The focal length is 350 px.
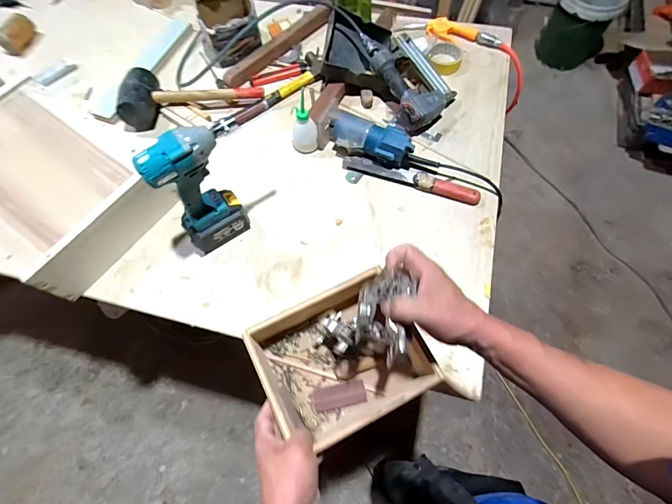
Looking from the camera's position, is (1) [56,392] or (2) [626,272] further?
(2) [626,272]

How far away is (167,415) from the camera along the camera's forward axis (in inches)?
52.54

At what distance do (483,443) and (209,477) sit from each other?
1009 mm

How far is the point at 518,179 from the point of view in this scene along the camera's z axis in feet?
5.595

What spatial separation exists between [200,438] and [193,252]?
0.918 meters

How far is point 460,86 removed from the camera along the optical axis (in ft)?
3.229

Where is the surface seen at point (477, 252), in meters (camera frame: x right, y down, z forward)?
(0.289, 0.001, 0.719)

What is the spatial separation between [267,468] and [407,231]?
52.1 cm

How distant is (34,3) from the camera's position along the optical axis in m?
1.234

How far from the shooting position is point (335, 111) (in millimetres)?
808

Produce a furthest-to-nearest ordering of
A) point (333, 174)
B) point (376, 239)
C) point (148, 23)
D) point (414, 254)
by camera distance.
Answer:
1. point (148, 23)
2. point (333, 174)
3. point (376, 239)
4. point (414, 254)

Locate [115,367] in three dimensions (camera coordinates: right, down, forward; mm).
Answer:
(-889, 466, 1391)

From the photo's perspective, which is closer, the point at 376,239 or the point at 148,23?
the point at 376,239

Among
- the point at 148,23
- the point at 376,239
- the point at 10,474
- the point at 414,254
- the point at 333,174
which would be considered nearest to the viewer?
the point at 414,254

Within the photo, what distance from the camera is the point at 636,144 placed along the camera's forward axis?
202.3cm

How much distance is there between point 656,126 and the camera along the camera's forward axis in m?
1.846

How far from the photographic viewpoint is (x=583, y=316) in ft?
5.282

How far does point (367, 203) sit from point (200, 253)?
37.7cm

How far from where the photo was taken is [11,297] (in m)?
1.539

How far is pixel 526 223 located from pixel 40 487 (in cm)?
222.9

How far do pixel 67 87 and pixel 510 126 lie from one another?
2.010 metres

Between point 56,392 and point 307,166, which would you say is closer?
point 307,166

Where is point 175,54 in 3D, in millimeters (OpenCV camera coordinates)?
(-481, -593, 1046)
